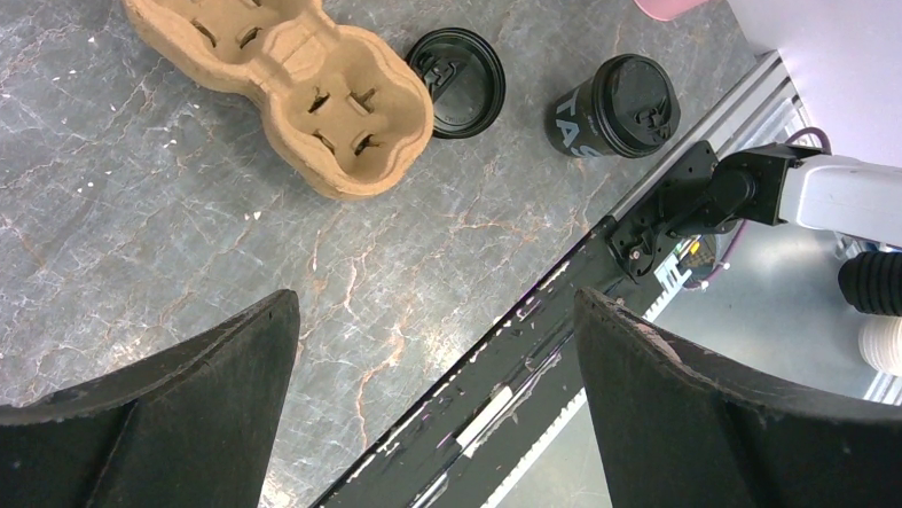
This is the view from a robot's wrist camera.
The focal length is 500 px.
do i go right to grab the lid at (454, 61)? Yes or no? Yes.
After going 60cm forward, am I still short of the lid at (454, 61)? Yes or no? No.
